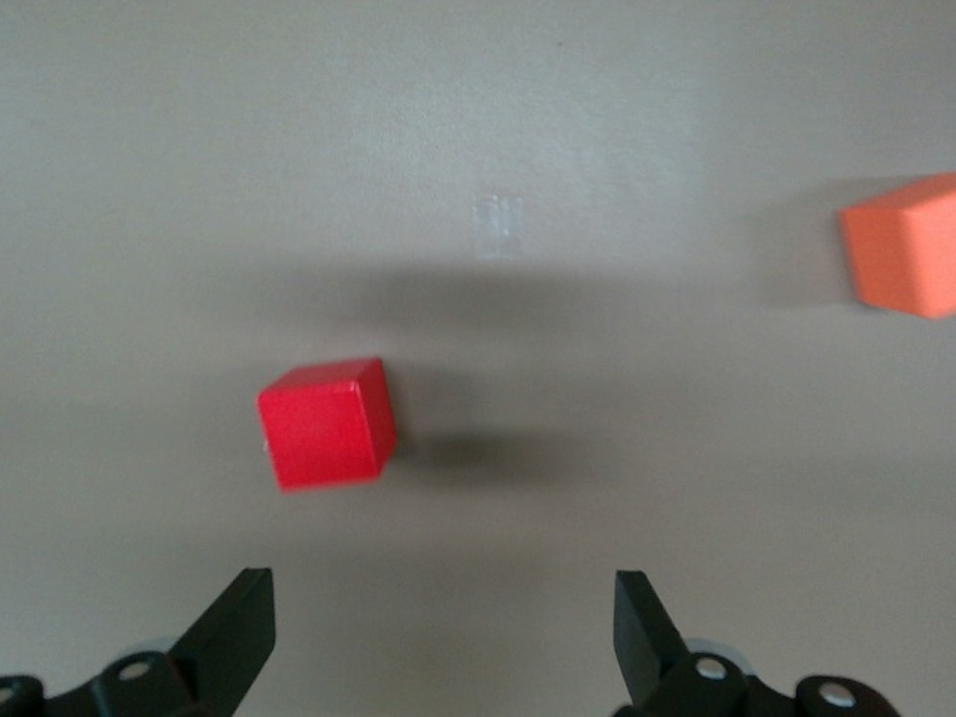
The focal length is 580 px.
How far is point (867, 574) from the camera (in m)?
0.335
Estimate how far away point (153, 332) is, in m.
0.301
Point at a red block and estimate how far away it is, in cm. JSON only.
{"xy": [326, 418], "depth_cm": 25.9}
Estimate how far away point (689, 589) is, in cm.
33.7
